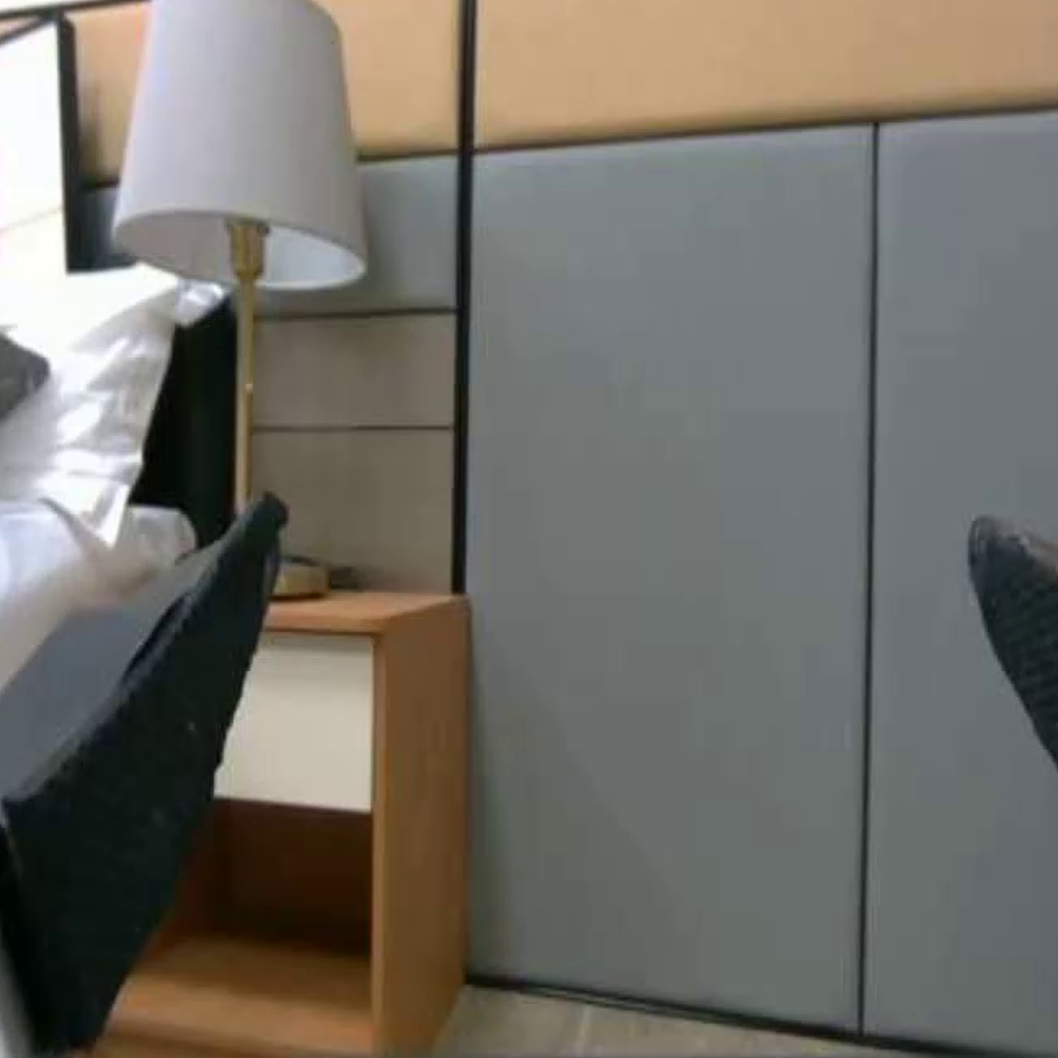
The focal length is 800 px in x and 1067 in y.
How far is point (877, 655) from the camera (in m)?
1.033
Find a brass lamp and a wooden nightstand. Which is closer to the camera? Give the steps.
Brass lamp: pixel (237, 175), depth: about 88.8 cm
Wooden nightstand: pixel (307, 942), depth: about 108.6 cm
Comparison: 88.8 < 108.6
Closer to the camera: brass lamp
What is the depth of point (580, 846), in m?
1.121
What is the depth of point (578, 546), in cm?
111.6
